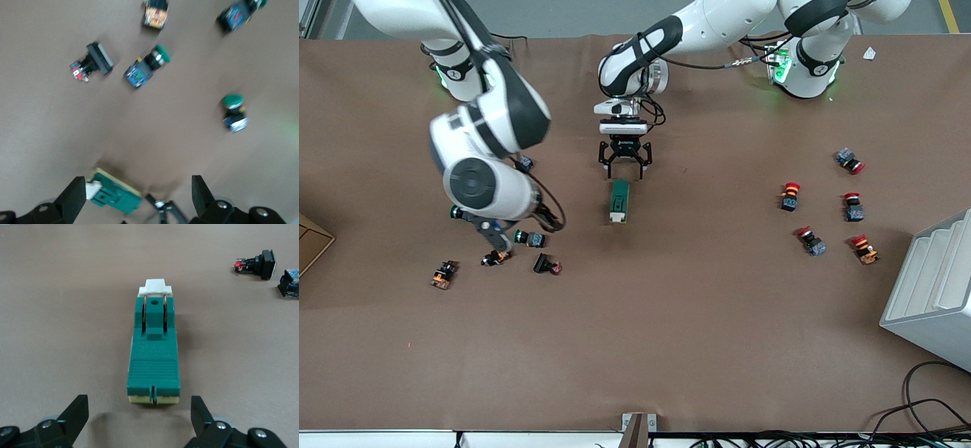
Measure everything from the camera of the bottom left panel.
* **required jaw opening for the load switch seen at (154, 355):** 0.04 m
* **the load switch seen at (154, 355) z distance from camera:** 0.16 m
